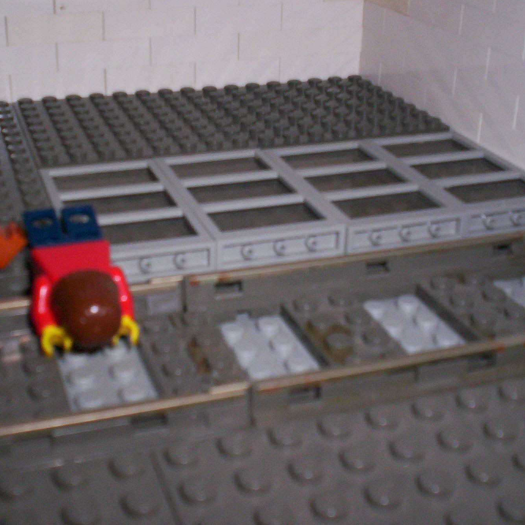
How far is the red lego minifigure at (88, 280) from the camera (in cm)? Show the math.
Endpoints: (68, 207), (89, 350)
True size ≈ 2.9 cm
Size in pixels = √((89 − 68)² + (350 − 207)²) = 145 px
Focal length ≈ 870 px
Depth = focal length × true size ÷ size in pixels = 870 × 2.9 ÷ 145 = 17.4 cm
